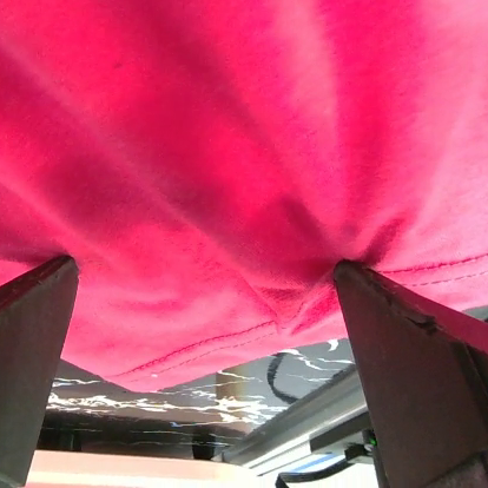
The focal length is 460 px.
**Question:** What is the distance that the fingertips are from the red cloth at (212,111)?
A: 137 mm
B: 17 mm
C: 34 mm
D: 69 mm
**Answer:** D: 69 mm

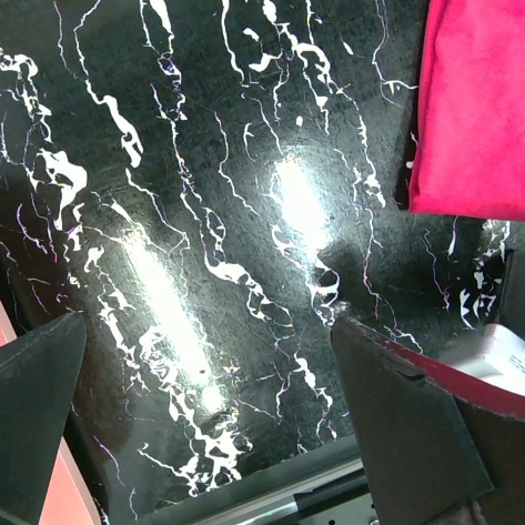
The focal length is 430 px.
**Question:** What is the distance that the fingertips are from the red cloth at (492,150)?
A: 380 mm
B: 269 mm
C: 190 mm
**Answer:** B: 269 mm

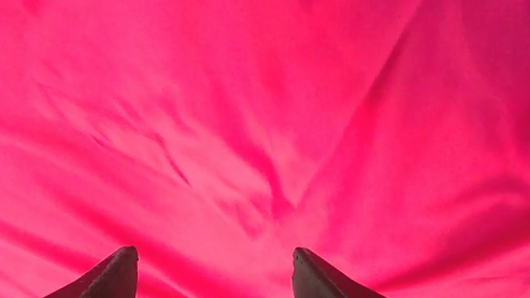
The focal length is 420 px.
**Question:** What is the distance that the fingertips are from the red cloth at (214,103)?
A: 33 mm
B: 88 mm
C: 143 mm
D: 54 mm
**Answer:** B: 88 mm

